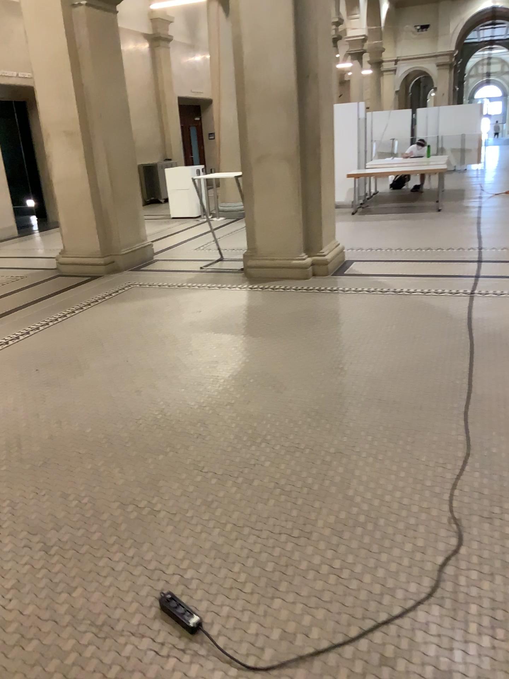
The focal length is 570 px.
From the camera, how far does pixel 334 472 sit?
262cm

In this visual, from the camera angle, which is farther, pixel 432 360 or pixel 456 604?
pixel 432 360

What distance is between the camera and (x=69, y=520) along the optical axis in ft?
7.98

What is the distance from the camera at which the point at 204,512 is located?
242cm

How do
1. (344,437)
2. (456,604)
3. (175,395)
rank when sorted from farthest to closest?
(175,395)
(344,437)
(456,604)

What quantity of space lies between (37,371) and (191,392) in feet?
4.20

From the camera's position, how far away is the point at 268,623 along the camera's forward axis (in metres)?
1.85

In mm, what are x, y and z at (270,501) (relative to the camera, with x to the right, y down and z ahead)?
(74, 731, 2453)

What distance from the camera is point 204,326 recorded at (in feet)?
15.7

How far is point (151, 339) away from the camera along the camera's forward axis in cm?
456

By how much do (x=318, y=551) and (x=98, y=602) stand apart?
31.9 inches

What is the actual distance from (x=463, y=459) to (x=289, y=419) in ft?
3.08

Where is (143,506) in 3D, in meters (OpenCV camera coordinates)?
(-0.48, 0.76, 2.48)

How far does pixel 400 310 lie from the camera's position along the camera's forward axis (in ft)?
15.6

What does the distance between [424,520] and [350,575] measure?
0.43 meters

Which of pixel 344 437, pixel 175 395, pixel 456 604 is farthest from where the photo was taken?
pixel 175 395

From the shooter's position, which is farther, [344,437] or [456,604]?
[344,437]

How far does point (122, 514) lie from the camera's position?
2439mm

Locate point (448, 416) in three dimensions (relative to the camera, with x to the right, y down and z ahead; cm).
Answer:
(104, 45, 304)

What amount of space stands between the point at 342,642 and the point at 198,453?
1284mm

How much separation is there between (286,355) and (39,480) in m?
1.90

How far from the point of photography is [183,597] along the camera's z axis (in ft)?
6.52
